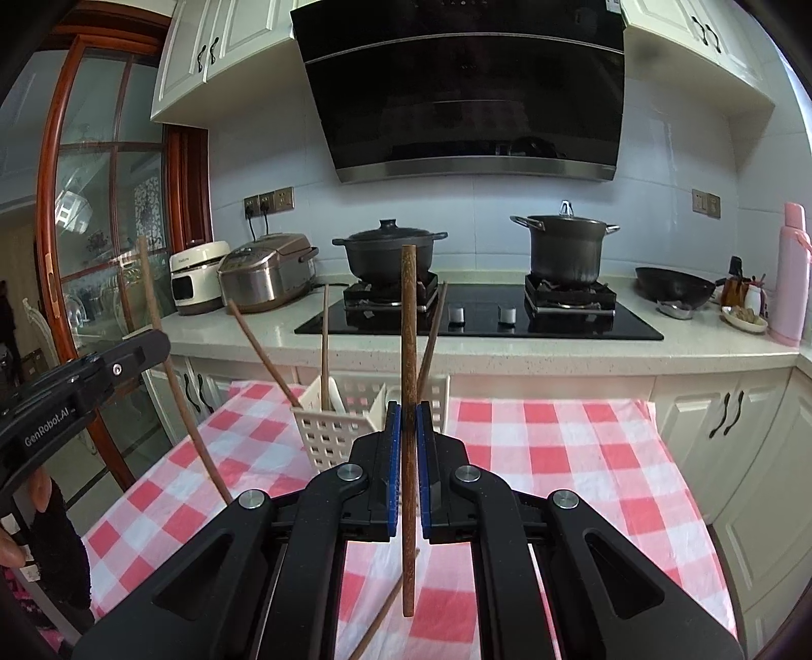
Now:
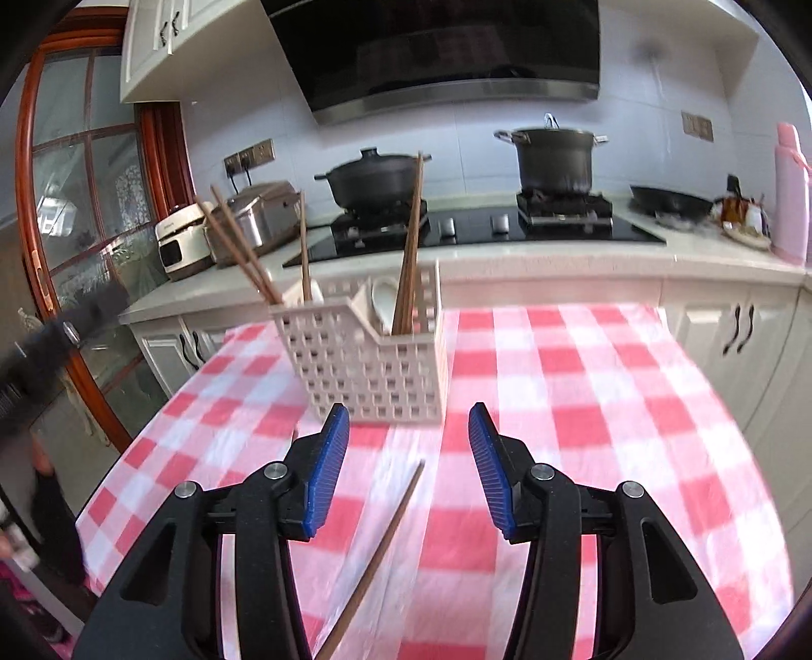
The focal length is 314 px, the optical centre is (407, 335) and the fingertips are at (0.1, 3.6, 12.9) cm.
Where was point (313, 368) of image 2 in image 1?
[327, 461]
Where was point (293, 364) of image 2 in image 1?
[305, 447]
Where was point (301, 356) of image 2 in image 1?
[317, 450]
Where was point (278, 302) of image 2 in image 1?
[301, 403]
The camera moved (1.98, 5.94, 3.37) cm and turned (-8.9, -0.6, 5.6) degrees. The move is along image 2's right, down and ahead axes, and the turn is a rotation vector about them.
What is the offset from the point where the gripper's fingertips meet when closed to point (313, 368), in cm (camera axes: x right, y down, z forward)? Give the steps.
Same point in image 1: (327, 461)
Lens distortion: too large to triangulate
Depth by eye ≈ 29.0 cm
Right of the camera ≈ -9.0 cm
Down from the camera ≈ 3.1 cm
Offset = (right, down, depth) - fingertips = (-9.0, 3.1, 29.0) - (0.1, 3.6, 12.9) = (-9.1, -0.5, 16.1) cm
Between the fingers? no
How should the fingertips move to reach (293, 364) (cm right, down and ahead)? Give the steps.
Same point in image 1: (305, 447)
Lens distortion: too large to triangulate
Depth by eye ≈ 29.2 cm
Right of the camera ≈ -11.2 cm
Down from the camera ≈ 2.8 cm
Offset = (right, down, depth) - fingertips = (-11.2, 2.8, 29.2) - (0.1, 3.6, 12.9) = (-11.3, -0.8, 16.3) cm
Between the fingers? no
